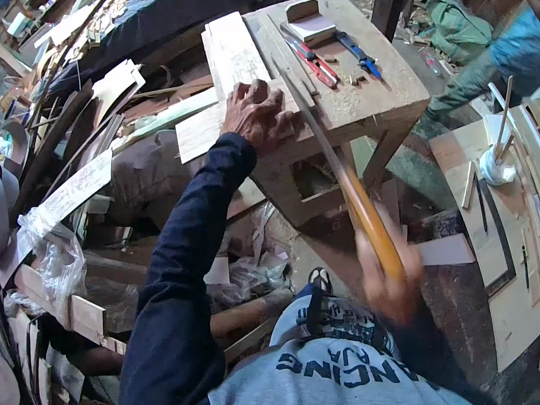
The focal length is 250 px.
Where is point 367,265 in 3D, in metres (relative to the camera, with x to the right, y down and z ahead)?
(0.105, 0.069, 0.246)

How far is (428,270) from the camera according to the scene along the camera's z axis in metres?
1.13

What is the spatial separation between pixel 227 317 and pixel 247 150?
0.80 metres

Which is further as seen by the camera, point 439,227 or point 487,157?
point 439,227

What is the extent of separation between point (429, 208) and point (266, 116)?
132.8 centimetres

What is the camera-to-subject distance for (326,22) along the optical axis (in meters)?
0.45

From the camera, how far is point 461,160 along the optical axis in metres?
0.42

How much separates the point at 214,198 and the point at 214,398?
0.824ft

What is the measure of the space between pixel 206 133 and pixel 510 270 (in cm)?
71.9

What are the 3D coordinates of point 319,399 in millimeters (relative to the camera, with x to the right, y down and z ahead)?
(41, 184, 172)

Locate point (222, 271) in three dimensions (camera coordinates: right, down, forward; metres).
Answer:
(-0.190, 0.268, 0.933)

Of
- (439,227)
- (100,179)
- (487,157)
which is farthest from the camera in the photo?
(439,227)

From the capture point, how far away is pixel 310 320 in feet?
1.44

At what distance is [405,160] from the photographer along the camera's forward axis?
127.5 cm

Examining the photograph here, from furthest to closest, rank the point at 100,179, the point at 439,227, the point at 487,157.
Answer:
the point at 439,227 > the point at 100,179 > the point at 487,157

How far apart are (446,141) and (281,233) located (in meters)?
1.04

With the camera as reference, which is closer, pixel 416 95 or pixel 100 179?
pixel 416 95

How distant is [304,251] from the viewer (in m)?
1.32

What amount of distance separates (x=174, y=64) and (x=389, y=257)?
1.96 metres

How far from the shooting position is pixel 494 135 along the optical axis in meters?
0.39

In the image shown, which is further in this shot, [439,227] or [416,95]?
[439,227]

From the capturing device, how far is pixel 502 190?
0.39 metres

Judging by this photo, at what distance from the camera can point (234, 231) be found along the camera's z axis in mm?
1458
